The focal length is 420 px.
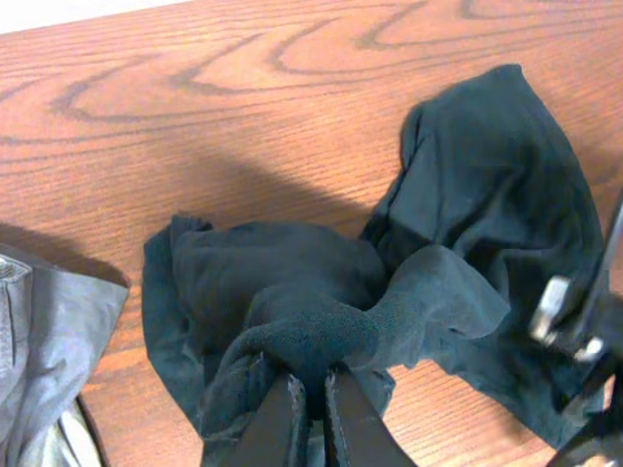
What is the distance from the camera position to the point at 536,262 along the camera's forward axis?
371mm

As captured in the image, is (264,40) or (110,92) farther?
(264,40)

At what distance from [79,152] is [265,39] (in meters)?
0.215

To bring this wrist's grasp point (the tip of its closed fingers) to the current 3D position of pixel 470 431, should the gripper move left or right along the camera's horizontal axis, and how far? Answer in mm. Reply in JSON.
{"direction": "right", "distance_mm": 124}

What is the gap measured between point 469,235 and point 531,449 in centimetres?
17.7

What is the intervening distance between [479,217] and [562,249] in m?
0.081

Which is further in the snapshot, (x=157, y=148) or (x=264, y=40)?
(x=264, y=40)

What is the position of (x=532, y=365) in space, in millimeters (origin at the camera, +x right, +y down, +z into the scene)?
(184, 110, 346)

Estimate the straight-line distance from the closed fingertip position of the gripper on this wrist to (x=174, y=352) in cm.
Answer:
23.9

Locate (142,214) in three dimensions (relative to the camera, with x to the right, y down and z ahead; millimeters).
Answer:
(-143, -16, 357)

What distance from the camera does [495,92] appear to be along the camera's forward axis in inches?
17.16

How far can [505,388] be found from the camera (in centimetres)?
33.5

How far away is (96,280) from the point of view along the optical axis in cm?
30.0

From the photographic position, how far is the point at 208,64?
1.376 feet

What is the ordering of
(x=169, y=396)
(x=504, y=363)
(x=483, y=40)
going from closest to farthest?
(x=169, y=396) < (x=504, y=363) < (x=483, y=40)

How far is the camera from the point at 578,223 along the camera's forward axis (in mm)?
388

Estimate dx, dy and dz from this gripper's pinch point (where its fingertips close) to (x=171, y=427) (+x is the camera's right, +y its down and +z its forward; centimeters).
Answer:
(-10.1, 10.6, 20.8)

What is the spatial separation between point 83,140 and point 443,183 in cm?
32.7

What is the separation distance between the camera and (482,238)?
0.376m

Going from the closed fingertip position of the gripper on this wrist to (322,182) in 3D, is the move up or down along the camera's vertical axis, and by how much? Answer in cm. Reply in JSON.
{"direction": "up", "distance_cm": 8.1}

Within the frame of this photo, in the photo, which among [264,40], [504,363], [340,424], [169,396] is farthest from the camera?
[264,40]

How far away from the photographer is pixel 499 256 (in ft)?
1.203

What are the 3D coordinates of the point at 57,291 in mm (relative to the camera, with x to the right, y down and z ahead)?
(-173, 40, 288)

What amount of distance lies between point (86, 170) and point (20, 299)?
159mm

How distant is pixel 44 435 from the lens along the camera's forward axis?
267 mm

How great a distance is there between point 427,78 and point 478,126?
0.077 m

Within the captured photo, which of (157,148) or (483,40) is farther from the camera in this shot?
(483,40)
